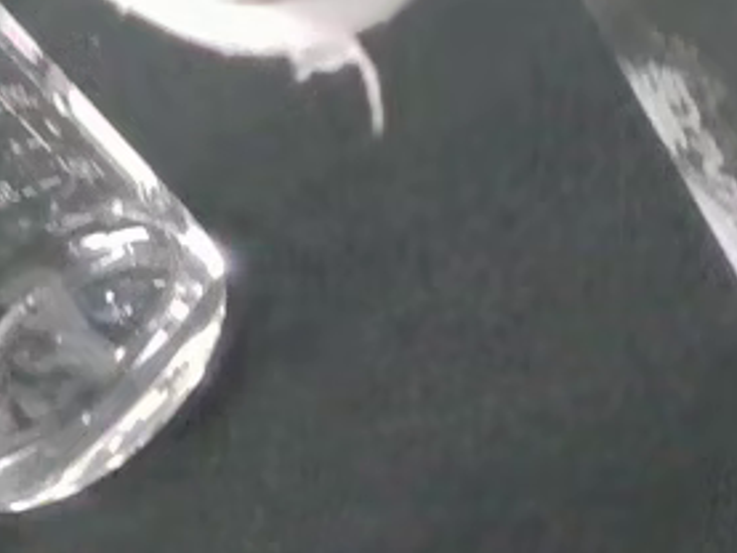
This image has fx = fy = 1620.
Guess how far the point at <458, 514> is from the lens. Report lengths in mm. 217 millimeters
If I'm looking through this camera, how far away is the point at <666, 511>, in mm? 198 millimeters
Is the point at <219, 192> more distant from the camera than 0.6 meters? Nope
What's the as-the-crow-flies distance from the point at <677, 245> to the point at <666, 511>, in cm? 4.7 centimeters
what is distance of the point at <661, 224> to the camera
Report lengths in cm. 23.5 centimeters
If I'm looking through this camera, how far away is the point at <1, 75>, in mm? 248 millimeters
